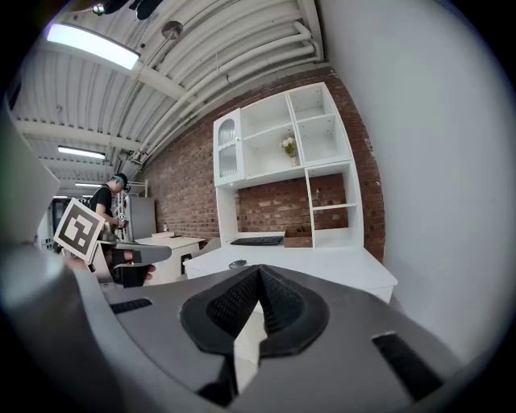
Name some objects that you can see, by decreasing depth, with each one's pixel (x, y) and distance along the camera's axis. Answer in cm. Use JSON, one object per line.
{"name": "white desk", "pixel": [167, 271], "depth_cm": 98.7}
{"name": "black keyboard", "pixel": [265, 240], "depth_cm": 92.0}
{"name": "brown cardboard box", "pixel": [293, 238], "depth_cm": 79.0}
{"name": "white desk", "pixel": [355, 267], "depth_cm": 39.7}

